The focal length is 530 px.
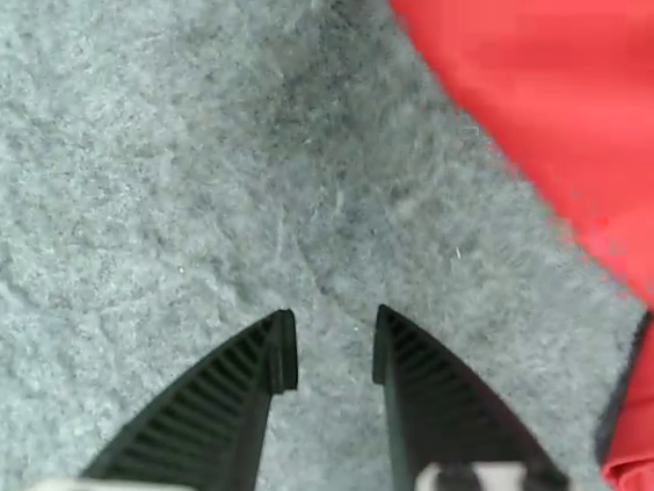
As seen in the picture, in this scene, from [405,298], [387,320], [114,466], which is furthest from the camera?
[405,298]

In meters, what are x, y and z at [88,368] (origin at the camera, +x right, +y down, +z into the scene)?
(-0.088, 0.045, 0.195)

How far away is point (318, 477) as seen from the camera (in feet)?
0.683

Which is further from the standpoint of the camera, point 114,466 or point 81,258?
point 81,258

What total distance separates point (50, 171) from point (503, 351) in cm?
16.8

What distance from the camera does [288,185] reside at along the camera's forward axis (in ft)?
0.573

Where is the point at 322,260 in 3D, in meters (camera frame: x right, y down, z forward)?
(-0.001, 0.005, 0.180)

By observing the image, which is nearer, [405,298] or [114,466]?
[114,466]

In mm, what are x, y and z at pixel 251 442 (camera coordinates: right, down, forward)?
(-14, 37, 100)

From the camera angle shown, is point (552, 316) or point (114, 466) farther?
point (552, 316)

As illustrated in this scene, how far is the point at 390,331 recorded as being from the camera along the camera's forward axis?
0.122 metres

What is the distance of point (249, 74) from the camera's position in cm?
16.8

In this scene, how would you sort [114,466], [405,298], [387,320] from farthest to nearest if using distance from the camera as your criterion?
[405,298] > [387,320] > [114,466]

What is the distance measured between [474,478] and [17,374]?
18.1cm

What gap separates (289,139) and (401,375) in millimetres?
93

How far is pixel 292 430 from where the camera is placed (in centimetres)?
20.1

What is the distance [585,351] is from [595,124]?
8.0 cm

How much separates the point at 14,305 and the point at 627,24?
0.723 ft

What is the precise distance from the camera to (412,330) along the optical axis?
0.122 m

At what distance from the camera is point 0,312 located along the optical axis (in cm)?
19.0

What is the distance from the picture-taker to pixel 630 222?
0.172 m

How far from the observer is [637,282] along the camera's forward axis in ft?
0.584

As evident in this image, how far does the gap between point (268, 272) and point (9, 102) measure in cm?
10.2
